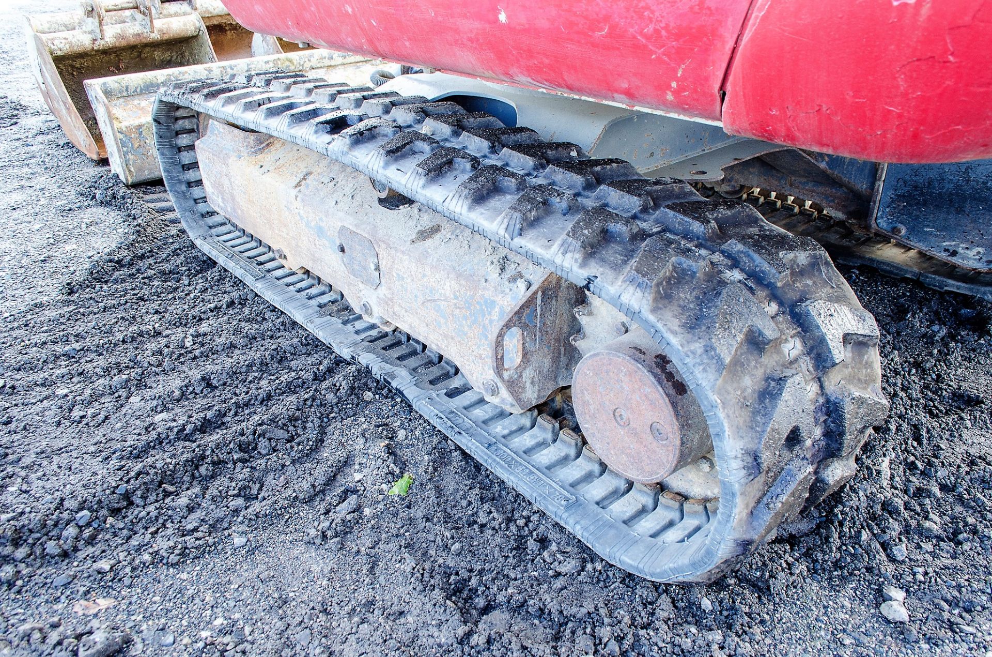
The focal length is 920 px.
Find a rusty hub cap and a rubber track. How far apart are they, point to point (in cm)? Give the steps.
Rusty hub cap: pixel (628, 413), depth ≈ 154.1 cm
Rubber track: pixel (615, 250), depth ≈ 142.2 cm
Offset in the image plane ≈ 26.5 cm
Depth offset = 154.1 - 142.2 = 11.9 cm
Straight-line distance = √(offset in the image plane² + depth offset²) = √(26.5² + 11.9²) = 29.0 cm
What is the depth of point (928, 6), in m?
1.03
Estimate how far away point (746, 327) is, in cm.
132.3
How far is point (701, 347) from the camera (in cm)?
132.2
